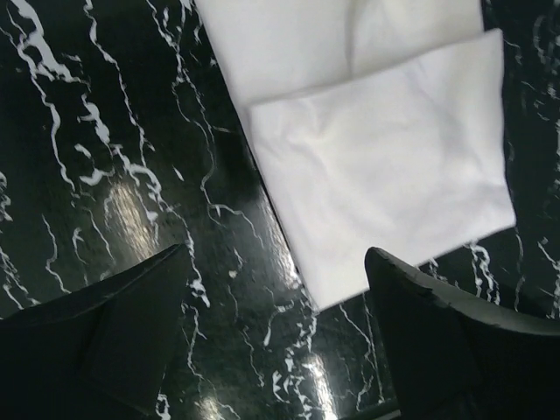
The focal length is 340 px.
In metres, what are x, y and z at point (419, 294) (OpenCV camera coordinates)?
(0.038, 0.022, 0.093)

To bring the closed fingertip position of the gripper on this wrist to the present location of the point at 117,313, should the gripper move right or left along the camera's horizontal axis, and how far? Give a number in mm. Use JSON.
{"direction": "left", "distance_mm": 39}

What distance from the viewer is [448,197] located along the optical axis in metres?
0.294

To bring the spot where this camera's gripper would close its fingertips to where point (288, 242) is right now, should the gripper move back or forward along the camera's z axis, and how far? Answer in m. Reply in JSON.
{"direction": "forward", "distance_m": 0.139}

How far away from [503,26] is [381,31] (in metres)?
0.122

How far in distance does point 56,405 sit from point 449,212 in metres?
0.302

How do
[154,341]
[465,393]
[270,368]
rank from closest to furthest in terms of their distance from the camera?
[465,393], [154,341], [270,368]

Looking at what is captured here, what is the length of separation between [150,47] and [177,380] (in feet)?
0.908

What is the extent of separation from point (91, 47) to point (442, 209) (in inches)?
11.80

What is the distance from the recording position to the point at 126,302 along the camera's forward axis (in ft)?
0.297

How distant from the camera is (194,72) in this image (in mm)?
251

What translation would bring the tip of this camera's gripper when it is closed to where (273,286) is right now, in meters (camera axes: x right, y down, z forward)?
(-0.005, 0.046, 0.156)

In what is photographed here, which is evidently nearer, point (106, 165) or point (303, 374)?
point (106, 165)

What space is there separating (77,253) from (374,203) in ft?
0.781

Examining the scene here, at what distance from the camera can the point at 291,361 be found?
1.075ft

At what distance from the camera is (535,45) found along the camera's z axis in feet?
1.004

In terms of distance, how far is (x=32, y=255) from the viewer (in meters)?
0.256

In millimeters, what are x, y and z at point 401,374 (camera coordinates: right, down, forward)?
(38, 51, 107)

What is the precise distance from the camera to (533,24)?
0.987 ft

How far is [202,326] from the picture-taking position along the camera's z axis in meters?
0.299

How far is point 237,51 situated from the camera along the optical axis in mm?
247

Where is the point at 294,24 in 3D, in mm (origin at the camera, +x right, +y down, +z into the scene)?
(10, -140, 252)

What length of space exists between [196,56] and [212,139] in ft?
0.199

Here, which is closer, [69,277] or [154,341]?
[154,341]

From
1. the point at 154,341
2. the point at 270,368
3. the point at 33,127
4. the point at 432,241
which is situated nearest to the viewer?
the point at 154,341

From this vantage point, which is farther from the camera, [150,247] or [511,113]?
[511,113]

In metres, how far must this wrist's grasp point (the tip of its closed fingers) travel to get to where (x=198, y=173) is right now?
0.144
